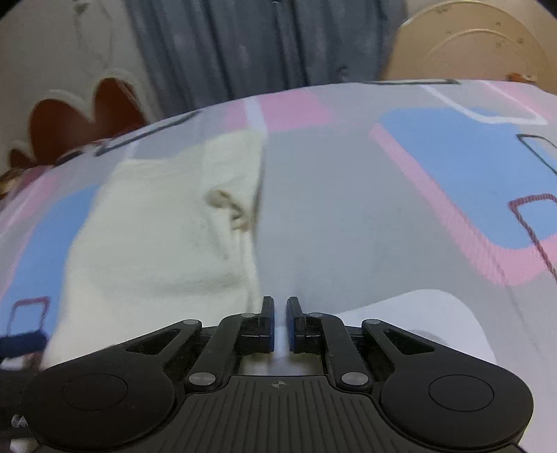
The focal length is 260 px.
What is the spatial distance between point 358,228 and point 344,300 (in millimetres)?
61

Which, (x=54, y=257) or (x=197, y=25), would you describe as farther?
(x=197, y=25)

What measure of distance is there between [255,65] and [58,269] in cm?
120.3

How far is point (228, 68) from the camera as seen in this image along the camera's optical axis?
102.3 centimetres

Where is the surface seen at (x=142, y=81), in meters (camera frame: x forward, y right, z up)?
(1.039, -0.702, 0.829)

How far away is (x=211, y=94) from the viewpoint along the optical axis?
109.7cm

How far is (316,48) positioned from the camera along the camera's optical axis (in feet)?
3.14

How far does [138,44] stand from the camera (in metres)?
0.90

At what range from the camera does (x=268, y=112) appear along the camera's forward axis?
376 mm

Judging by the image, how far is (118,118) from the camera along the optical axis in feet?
3.73

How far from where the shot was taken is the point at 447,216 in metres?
0.18

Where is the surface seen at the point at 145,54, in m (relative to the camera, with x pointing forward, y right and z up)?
(0.912, -0.646, 0.907)

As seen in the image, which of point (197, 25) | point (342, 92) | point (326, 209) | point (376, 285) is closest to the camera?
point (376, 285)

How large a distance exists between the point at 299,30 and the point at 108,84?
40.26 inches

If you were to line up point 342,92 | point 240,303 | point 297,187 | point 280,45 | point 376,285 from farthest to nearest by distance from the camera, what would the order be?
point 280,45
point 342,92
point 297,187
point 376,285
point 240,303

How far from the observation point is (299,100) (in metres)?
0.39

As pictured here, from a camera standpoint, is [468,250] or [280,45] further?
[280,45]

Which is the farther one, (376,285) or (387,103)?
(387,103)

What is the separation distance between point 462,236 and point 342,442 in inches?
7.25

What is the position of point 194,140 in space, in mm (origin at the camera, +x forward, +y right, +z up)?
(359, -124, 150)

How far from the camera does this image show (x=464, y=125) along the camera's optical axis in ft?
0.90

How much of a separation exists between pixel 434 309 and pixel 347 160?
169 mm

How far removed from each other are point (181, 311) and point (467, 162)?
29.9 centimetres
